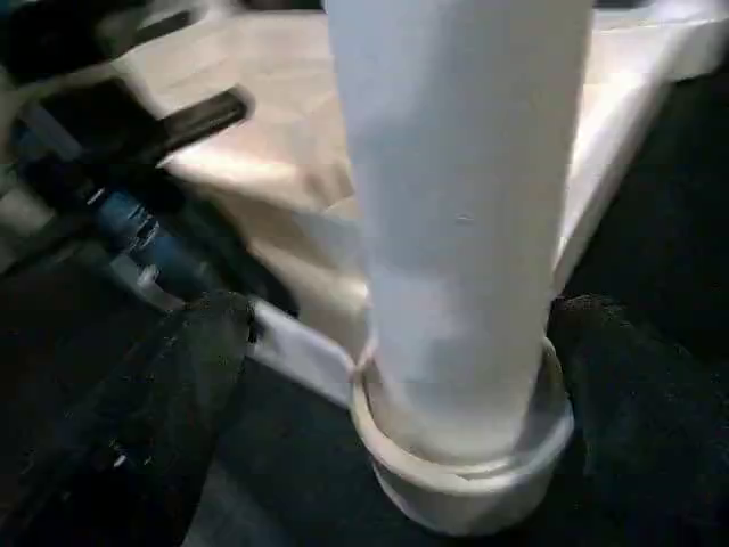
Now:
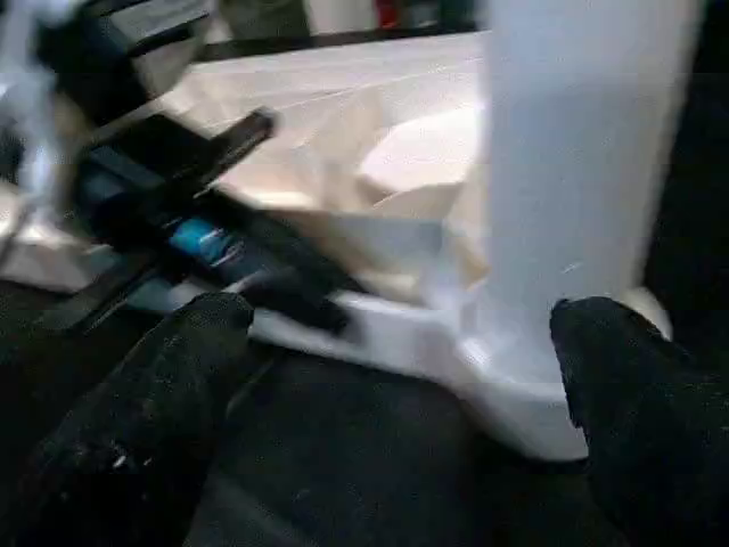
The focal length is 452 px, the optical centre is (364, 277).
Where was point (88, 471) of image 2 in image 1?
on the gripper
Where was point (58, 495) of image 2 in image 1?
on the gripper
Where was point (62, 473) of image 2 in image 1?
on the gripper
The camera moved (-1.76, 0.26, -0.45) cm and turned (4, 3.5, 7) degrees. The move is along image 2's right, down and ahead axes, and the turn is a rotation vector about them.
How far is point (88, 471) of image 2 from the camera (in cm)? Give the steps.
In image 1: it moves with the camera, so can't triangulate
Depth by eye: about 5.8 cm
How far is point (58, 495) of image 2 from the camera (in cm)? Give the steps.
In image 1: it moves with the camera, so can't triangulate
Depth by eye: about 5.5 cm
